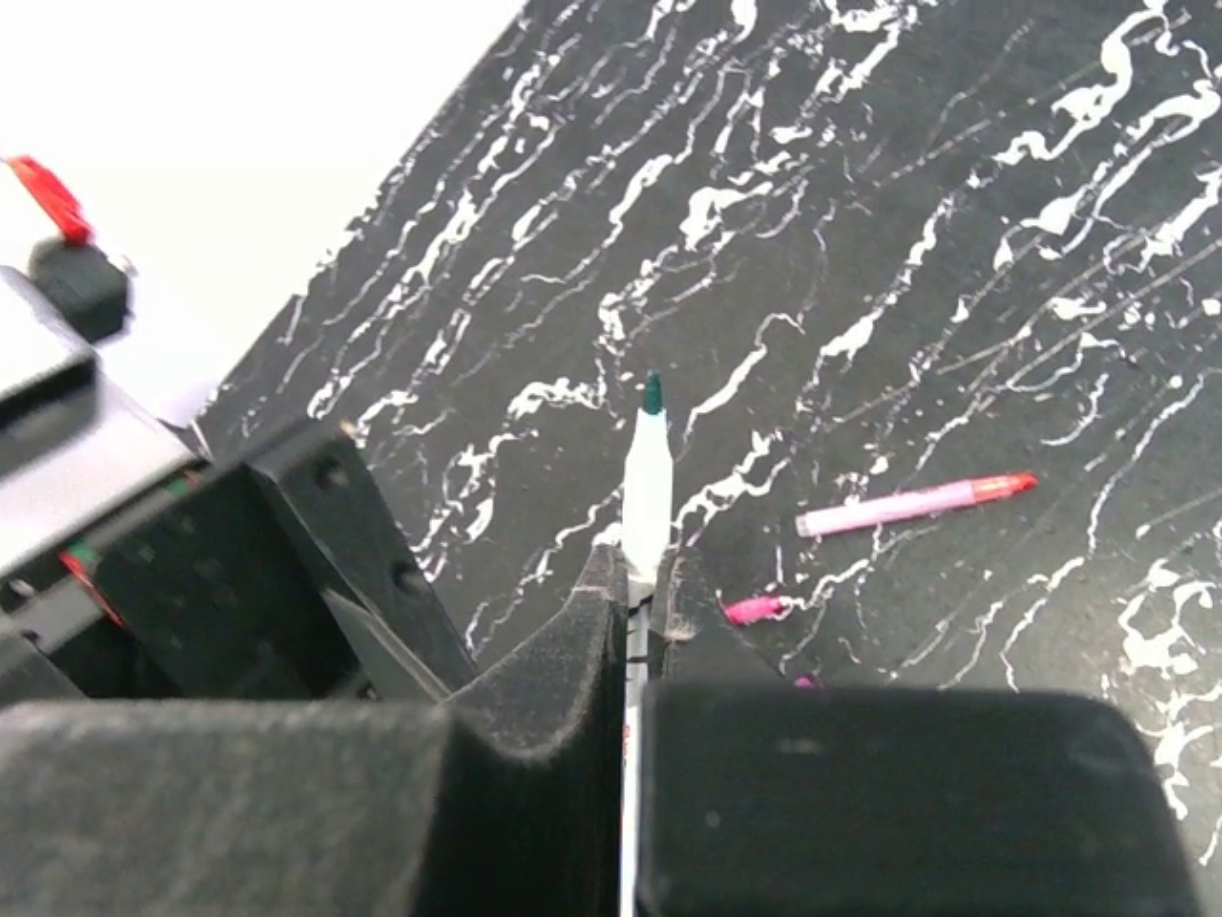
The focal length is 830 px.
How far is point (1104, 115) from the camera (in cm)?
39.0
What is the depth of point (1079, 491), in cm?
34.9
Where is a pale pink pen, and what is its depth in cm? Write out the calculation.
Pixel: (957, 495)
Edge pixels: (796, 528), (1036, 478)
Span in pixels = sqrt((1036 - 796)^2 + (528 - 478)^2) = 245 px
Real span ≈ 10.7 cm
Depth = focal length * real span / span in pixels = 830 * 10.7 / 245 = 36.2 cm
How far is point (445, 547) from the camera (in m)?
0.487
